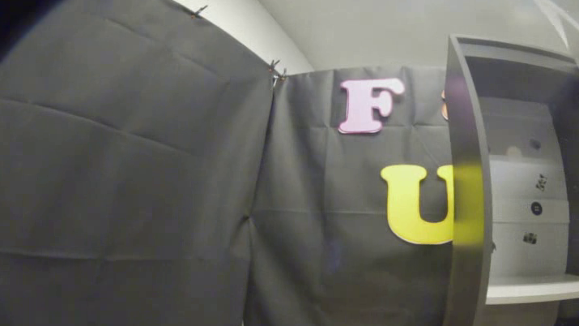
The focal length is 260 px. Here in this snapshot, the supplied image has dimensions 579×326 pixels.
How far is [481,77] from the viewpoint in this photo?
0.575 meters

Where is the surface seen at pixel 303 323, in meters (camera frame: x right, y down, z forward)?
(0.031, 0.700, 0.823)

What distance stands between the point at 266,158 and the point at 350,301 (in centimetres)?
75.9

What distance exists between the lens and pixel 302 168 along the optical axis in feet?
3.556

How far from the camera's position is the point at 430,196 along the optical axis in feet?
2.695

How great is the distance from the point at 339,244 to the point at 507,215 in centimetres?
60.2

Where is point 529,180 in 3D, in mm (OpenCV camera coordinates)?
(708, 9, 532)

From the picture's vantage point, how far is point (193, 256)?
0.772 metres

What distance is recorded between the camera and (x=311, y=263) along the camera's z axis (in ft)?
2.987

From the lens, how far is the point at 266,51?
2.044 metres

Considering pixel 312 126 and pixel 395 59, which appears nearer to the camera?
pixel 312 126

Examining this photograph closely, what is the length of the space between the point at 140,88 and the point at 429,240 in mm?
1105

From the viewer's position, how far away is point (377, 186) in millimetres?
932

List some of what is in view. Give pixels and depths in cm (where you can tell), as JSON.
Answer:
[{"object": "grey cabinet", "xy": [467, 205], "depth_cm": 45.3}, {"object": "bare shelf", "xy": [549, 288]}]

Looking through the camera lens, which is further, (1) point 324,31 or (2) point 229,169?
(1) point 324,31

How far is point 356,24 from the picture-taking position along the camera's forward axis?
7.190ft

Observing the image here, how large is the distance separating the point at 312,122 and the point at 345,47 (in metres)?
1.913

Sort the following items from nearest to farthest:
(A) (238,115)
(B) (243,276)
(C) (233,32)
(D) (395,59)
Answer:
(B) (243,276), (A) (238,115), (C) (233,32), (D) (395,59)
